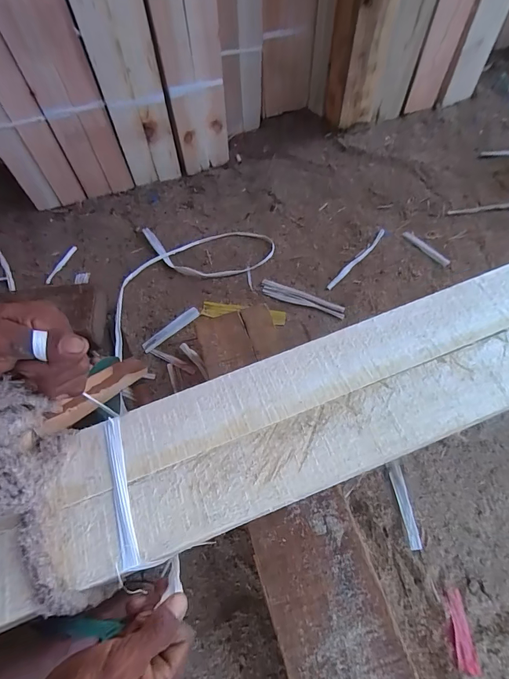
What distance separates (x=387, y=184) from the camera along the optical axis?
2.645 ft

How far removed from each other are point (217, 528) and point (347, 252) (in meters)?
0.596

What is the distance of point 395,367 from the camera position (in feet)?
1.080

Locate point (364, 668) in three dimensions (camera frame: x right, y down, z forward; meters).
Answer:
(0.111, 0.331, 0.352)

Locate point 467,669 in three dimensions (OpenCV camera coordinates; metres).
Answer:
(0.228, 0.353, 0.375)

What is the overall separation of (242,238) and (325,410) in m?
0.558

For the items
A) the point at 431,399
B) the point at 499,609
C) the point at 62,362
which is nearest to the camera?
the point at 62,362

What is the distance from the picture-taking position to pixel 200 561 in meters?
0.491

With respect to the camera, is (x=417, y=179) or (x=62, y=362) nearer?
(x=62, y=362)

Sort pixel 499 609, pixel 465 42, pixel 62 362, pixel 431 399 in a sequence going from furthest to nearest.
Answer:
1. pixel 465 42
2. pixel 499 609
3. pixel 431 399
4. pixel 62 362

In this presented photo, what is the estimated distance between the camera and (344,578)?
1.275ft

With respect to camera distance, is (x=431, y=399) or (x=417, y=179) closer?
(x=431, y=399)

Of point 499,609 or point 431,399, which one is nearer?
point 431,399

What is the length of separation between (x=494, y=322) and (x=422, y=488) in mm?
267

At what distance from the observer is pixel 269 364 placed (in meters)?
0.341

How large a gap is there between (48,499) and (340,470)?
9.78 inches

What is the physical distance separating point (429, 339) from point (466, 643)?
0.348 metres

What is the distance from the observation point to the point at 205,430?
316mm

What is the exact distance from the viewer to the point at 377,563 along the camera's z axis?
1.467 ft

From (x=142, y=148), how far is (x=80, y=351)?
0.772 meters

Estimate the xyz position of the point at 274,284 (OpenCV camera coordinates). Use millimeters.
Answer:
(40, -112, 707)

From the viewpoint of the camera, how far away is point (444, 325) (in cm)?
34.4

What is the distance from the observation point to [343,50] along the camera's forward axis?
28.49 inches
